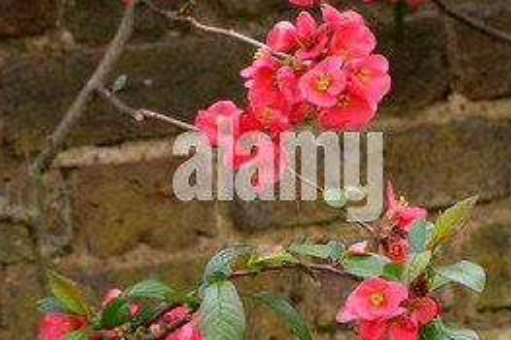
A straight line from the flower cluster seen at (x=300, y=90) to the young leaf seen at (x=222, y=325) would be 14.0 cm long.
The flower cluster seen at (x=300, y=90) sits 84.4 cm from the camera.
The distance from the camera to the young leaf seen at (x=222, y=325) comes out to 84.2 cm.
